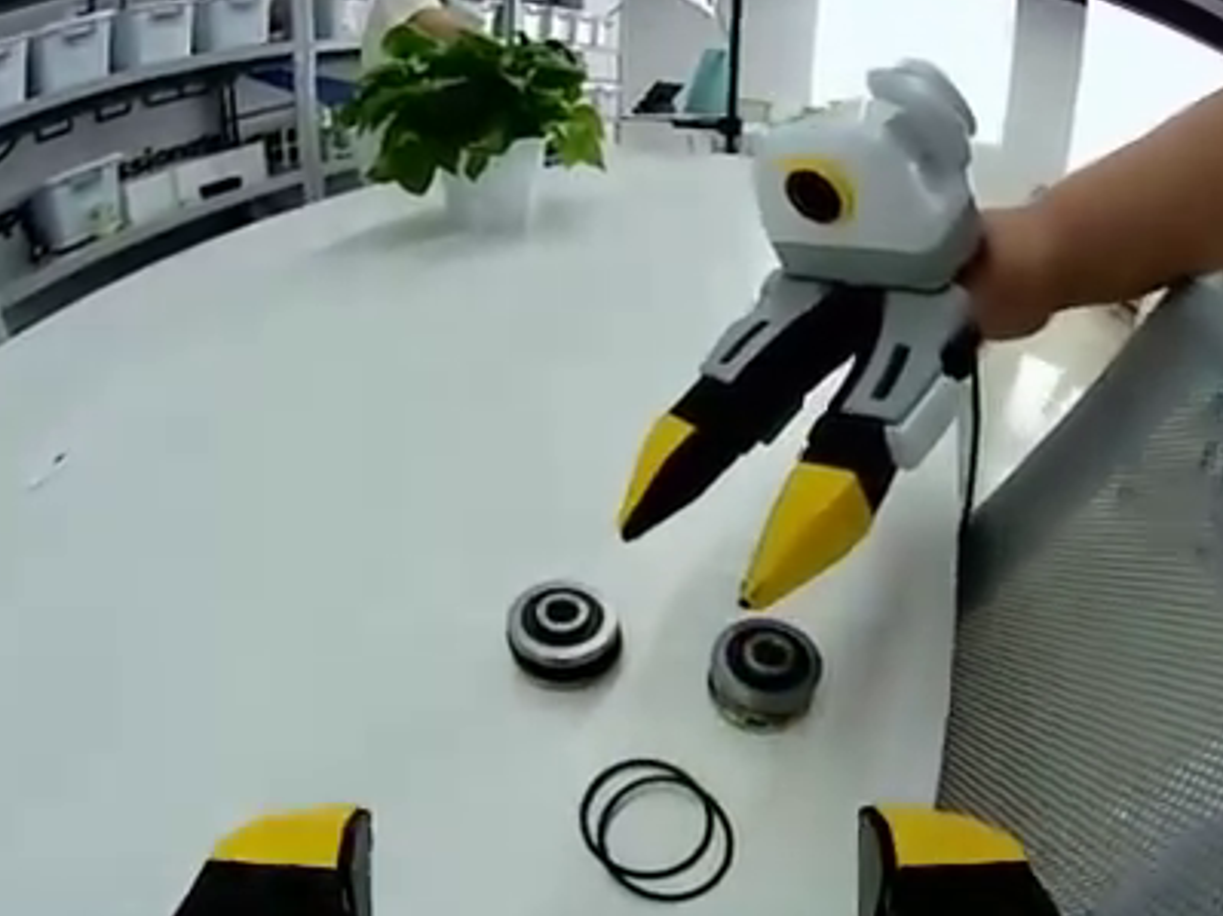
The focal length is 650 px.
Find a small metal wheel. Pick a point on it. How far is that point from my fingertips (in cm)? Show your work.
Where the fingertips would meet: pixel (667, 825), depth: about 11.6 cm
Small metal wheel: pixel (565, 638), depth: about 23.6 cm
Ahead = object depth - fingertip depth = 23.6 - 11.6 = 12.0 cm
Right of the fingertips: about -3.4 cm
Down from the fingertips: about -1.5 cm
Straight-line distance = sqrt(ahead^2 + right^2 + down^2) = sqrt(12.0^2 + (-3.4)^2 + (-1.5)^2) = 12.6 cm
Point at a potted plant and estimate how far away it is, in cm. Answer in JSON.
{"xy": [467, 108], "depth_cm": 67.0}
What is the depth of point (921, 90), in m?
0.170
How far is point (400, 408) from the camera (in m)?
0.402
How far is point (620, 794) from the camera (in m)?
0.203
